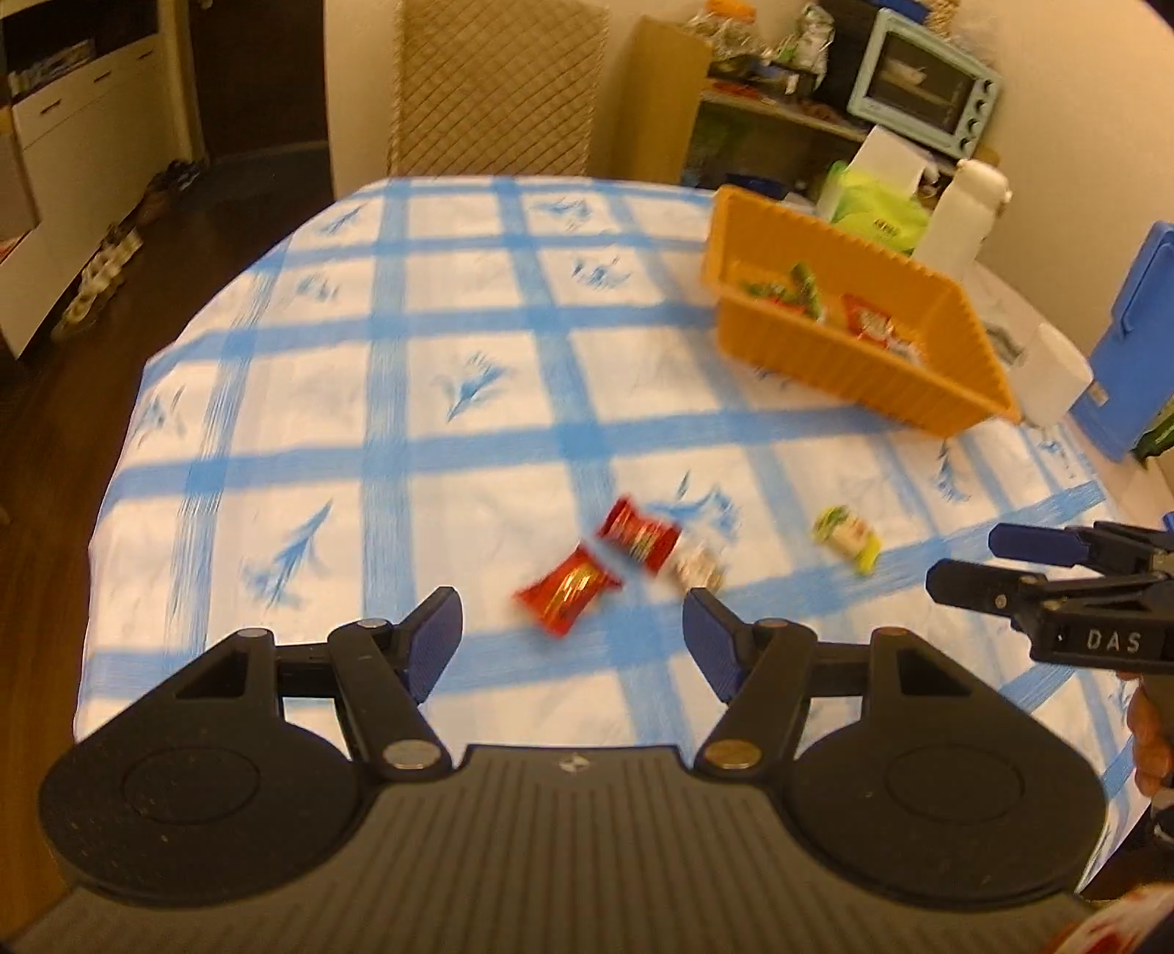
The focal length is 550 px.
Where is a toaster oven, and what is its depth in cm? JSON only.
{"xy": [925, 89], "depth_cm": 89.0}
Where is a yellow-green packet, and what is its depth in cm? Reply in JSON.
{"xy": [848, 536], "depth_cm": 29.1}
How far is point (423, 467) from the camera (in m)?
0.296
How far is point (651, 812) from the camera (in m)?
0.051
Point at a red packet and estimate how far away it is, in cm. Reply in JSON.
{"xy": [567, 589], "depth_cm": 24.5}
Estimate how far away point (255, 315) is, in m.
0.358
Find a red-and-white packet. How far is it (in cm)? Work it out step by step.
Location: (646, 540)
Edge pixels: (608, 512), (670, 553)
Size in pixels = sqrt((670 - 608)^2 + (553 - 512)^2) = 74 px
True size ≈ 3.7 cm
Distance = focal length * true size / size in pixels = 550 * 3.7 / 74 = 27.5 cm
